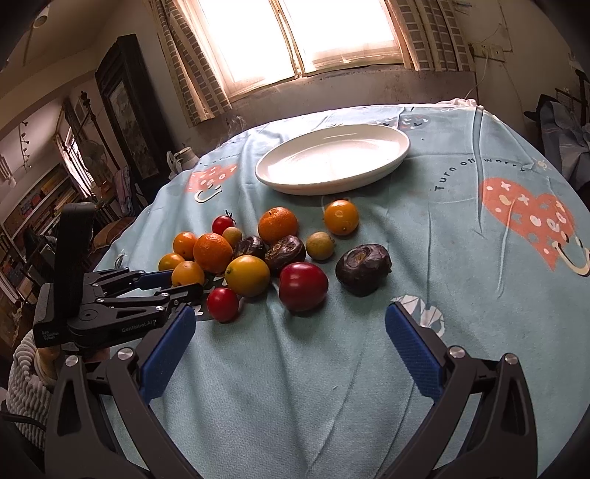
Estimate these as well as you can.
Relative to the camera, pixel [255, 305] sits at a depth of 7.9 in.
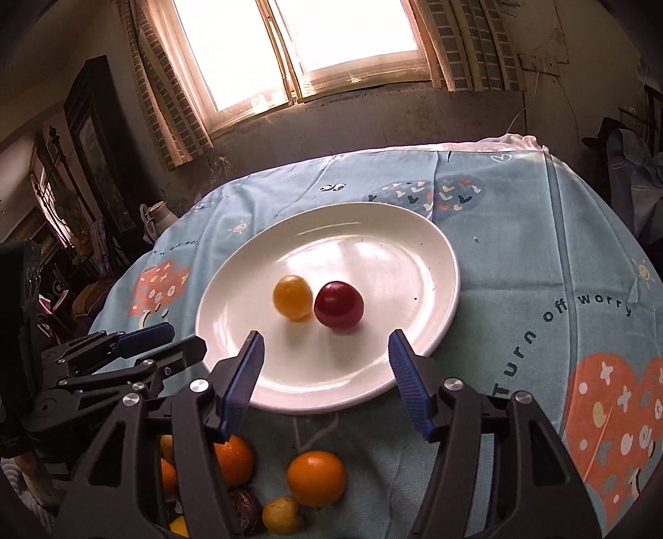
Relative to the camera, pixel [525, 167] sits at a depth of 11.2 in.
